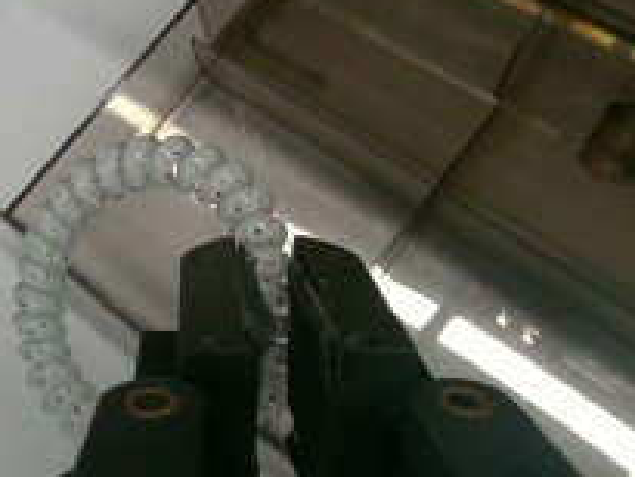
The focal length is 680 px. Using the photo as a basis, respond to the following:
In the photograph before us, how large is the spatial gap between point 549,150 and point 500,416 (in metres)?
0.123

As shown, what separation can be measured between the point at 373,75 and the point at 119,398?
13.9cm

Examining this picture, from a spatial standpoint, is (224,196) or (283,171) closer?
(224,196)

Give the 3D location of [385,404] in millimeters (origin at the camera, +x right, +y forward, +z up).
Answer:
(7, 77, -18)

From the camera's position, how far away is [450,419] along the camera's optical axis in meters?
0.070

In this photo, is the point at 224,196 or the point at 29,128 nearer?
the point at 224,196

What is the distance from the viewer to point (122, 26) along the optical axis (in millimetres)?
200

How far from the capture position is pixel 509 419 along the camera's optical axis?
71mm

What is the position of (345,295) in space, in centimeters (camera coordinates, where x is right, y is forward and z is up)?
(0.3, 8.8, -0.7)

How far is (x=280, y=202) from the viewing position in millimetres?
177

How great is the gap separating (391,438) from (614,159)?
0.069 meters

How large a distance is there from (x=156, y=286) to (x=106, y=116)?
49 mm

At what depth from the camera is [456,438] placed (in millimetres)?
67

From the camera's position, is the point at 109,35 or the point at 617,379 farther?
the point at 109,35

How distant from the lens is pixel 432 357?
0.534ft

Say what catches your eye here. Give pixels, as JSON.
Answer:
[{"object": "white spiral coil ring", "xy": [85, 243]}]

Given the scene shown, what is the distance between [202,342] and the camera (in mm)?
76

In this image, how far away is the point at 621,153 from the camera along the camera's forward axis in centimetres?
12.0
